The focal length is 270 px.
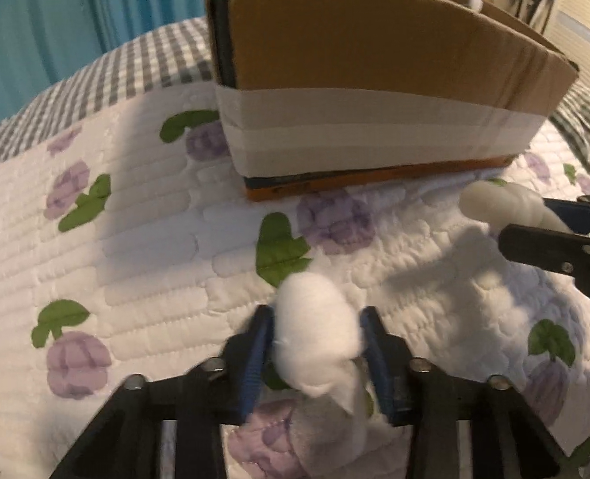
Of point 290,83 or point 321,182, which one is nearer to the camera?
point 290,83

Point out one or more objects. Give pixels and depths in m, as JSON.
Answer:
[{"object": "fluffy white wad", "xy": [314, 337], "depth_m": 0.090}]

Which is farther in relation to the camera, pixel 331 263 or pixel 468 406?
pixel 331 263

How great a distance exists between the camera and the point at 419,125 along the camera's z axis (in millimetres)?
105

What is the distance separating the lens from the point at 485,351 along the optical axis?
0.102 metres

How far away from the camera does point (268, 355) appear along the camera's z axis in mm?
99

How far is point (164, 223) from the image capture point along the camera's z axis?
0.133 meters

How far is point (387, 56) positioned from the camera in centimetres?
7.4

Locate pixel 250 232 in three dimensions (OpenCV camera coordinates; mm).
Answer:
(-22, -4, 135)

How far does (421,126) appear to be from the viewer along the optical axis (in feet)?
0.347

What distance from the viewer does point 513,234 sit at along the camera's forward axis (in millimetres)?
95

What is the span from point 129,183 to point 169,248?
0.188 ft

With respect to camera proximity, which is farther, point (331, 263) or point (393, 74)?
point (331, 263)

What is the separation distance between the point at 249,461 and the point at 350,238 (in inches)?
4.50

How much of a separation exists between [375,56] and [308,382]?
0.115 m

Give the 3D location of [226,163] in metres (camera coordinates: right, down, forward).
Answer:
(-0.041, -0.045, 0.153)

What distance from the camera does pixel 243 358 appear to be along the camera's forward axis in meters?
0.081

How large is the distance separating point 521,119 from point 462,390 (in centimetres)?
15.3
